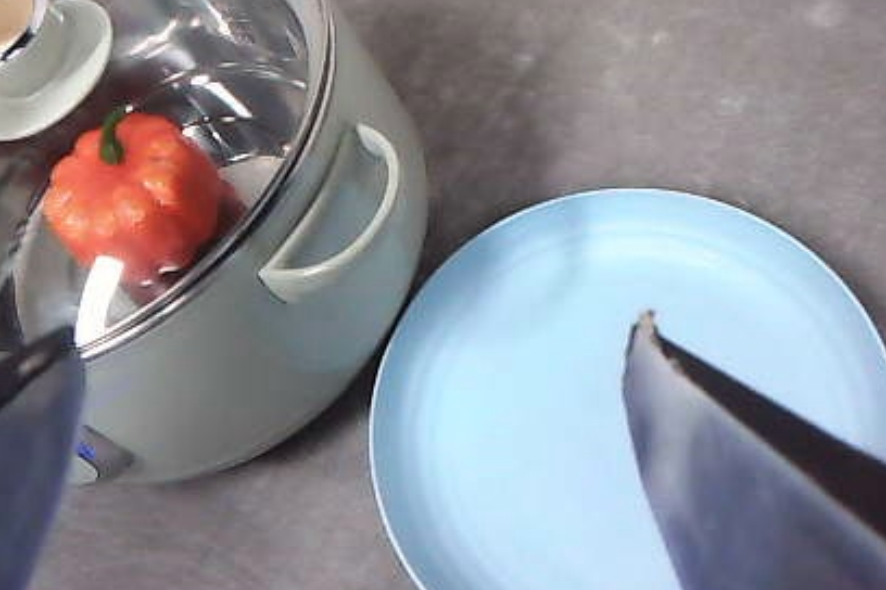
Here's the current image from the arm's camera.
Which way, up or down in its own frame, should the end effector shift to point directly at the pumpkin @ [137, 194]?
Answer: down
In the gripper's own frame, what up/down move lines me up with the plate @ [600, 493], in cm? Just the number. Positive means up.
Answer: -18.8
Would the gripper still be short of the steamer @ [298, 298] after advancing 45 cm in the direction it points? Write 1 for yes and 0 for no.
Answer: 0
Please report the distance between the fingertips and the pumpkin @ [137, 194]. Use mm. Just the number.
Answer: 312
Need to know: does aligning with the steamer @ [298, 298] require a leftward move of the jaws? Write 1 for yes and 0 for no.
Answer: 1
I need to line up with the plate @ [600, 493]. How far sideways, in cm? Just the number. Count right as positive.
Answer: +9.6
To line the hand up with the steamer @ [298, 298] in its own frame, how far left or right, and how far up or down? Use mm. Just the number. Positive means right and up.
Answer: -21, -110
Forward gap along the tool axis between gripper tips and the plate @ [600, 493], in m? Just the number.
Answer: 0.196
